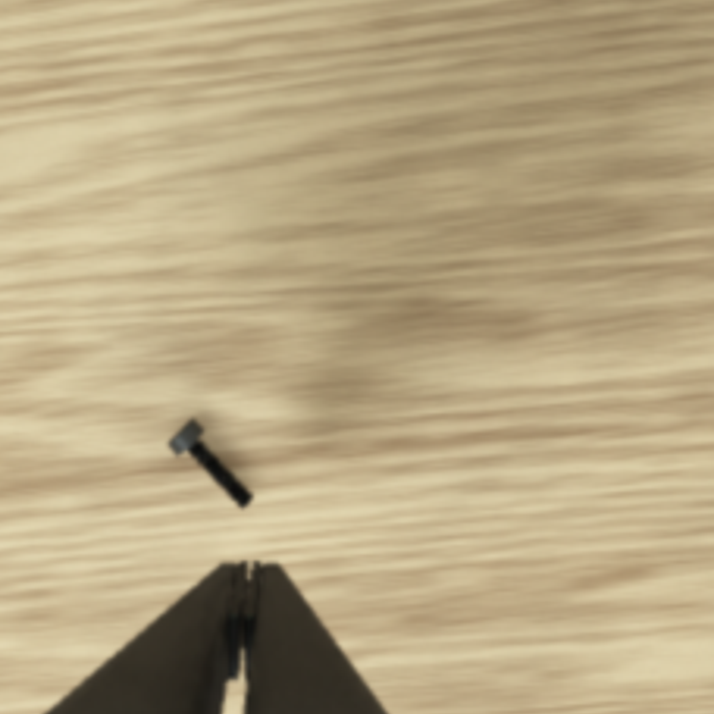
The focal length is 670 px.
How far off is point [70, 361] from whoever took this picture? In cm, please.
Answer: 20.2 cm
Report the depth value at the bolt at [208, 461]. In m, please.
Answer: 0.203 m
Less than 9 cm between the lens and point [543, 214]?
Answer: nope
